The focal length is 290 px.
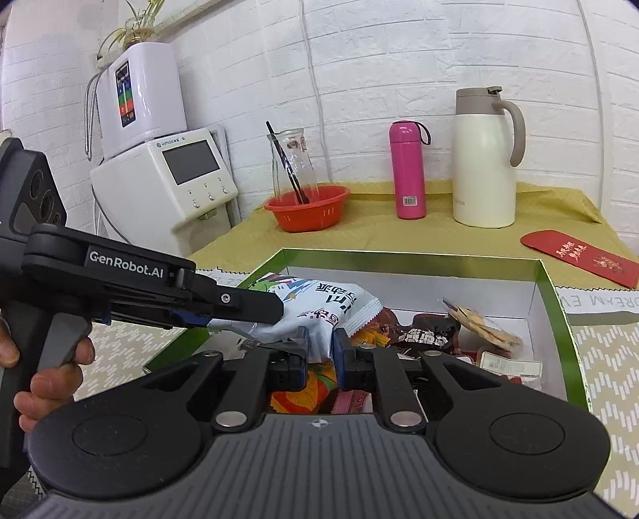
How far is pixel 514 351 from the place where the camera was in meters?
0.19

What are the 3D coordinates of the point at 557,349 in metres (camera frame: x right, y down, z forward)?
(0.167, 0.063, 0.154)

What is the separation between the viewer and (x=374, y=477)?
0.04 m

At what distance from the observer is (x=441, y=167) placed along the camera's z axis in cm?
59.2

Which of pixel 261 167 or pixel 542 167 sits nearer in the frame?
pixel 542 167

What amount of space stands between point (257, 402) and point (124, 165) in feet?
2.69

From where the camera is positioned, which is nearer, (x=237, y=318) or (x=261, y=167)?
(x=237, y=318)

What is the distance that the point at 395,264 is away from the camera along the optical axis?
11.41 inches

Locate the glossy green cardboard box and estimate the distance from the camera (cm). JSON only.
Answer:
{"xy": [553, 296], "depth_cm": 18.0}

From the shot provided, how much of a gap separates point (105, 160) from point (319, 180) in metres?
0.68

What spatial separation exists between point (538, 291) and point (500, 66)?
0.51 metres

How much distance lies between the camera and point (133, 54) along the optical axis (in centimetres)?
50.7

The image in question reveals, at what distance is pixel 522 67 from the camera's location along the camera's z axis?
1.360 ft

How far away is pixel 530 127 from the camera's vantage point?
0.47m

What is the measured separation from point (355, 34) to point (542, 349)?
26.56 inches

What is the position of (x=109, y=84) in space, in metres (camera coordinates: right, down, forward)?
(-0.600, -0.496, 0.572)

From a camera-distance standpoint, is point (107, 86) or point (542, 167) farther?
point (107, 86)

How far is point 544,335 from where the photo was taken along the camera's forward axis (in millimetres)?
188
